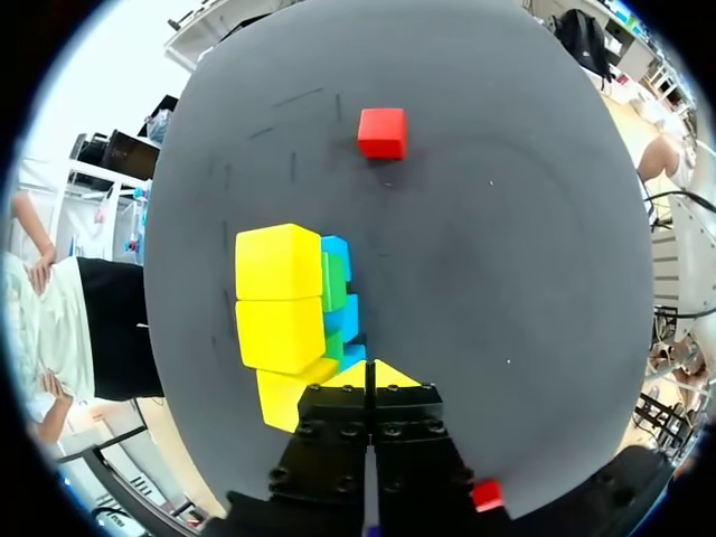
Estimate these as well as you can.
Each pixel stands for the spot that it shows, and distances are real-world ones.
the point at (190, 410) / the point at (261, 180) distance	318 mm
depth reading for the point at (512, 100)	148 mm
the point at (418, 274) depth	164 mm
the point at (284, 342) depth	86 mm
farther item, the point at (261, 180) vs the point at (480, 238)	the point at (261, 180)
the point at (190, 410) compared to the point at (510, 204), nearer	the point at (510, 204)
